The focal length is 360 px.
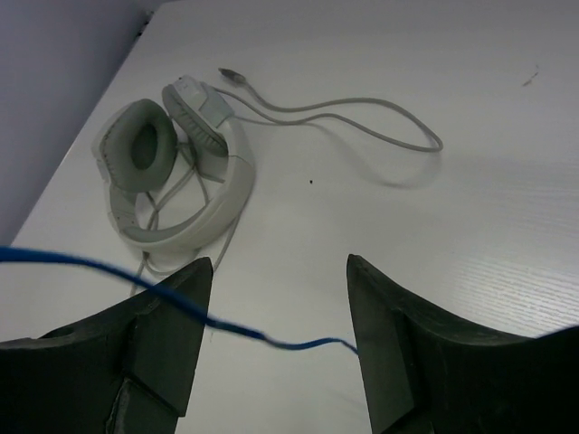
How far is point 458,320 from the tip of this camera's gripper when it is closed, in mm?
80

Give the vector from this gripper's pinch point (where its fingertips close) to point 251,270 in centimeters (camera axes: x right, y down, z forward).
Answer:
(-3.5, 3.3, 21.6)

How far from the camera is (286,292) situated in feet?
1.115

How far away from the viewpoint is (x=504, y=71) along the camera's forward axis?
342mm

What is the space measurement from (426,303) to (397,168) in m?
0.271

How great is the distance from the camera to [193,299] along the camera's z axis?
120 mm

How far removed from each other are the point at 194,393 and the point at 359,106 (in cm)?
34.1

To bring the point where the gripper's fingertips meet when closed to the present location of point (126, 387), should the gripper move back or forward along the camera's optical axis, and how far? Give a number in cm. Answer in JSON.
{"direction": "back", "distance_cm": 7.6}

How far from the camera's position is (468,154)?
1.062 ft

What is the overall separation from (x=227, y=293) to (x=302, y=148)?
178mm

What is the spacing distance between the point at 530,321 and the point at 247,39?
1.644ft

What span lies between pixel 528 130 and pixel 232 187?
0.278 m

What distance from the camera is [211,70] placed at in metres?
0.536

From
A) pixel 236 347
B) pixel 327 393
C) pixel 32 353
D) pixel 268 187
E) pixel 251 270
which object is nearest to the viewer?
pixel 32 353

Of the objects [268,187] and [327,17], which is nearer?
[268,187]

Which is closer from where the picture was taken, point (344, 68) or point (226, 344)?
point (226, 344)

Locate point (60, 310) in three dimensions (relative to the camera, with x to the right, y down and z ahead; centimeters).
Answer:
(-29.9, 11.8, 45.7)

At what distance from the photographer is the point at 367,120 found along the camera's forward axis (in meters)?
0.384

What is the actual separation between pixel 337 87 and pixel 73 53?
535 mm

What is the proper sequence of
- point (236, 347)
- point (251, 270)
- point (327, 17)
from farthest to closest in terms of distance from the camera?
point (327, 17), point (251, 270), point (236, 347)

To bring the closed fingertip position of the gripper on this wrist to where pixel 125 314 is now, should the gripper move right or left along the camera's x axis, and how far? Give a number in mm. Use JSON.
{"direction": "left", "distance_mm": 35}

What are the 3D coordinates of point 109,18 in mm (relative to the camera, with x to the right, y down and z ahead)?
(-358, -397, 697)

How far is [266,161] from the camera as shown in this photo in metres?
0.418

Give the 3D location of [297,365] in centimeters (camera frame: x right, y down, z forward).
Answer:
(0.5, 12.6, 30.8)

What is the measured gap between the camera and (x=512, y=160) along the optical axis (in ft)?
1.001

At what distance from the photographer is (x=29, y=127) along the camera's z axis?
24.15 inches
